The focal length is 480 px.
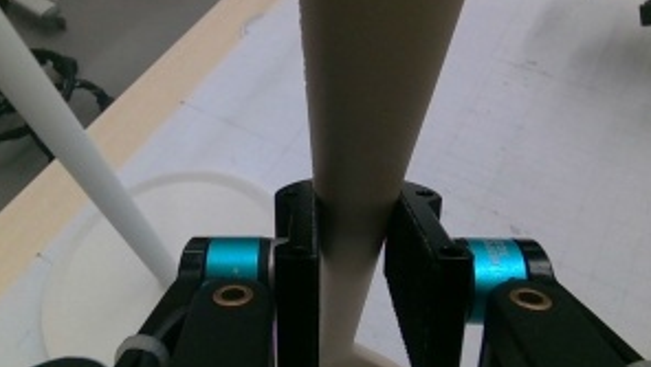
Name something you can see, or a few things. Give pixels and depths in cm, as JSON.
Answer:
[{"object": "handle", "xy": [368, 108], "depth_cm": 7.4}]

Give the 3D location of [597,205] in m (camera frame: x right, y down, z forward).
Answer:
(0.228, 0.019, 0.407)

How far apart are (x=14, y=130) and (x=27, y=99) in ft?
3.925

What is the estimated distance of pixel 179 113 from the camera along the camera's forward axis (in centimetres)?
48.4

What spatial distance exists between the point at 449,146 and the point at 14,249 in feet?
1.355

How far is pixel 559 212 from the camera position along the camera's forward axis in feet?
1.328

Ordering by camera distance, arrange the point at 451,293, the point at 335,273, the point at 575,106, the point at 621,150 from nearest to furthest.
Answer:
the point at 451,293
the point at 335,273
the point at 621,150
the point at 575,106

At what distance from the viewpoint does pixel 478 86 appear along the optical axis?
489 millimetres

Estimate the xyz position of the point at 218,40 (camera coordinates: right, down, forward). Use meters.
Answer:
(-0.126, -0.168, 0.563)

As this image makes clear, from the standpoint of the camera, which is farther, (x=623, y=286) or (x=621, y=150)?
(x=621, y=150)

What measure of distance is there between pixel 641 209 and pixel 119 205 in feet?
1.322

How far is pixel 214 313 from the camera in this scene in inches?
2.50

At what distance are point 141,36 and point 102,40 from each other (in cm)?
13.0

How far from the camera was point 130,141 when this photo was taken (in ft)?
1.575

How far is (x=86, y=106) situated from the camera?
4.483ft

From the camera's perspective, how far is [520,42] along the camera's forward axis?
52.1 cm

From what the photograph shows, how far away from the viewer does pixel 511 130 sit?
1.496 ft

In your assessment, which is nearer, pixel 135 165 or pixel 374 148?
pixel 374 148
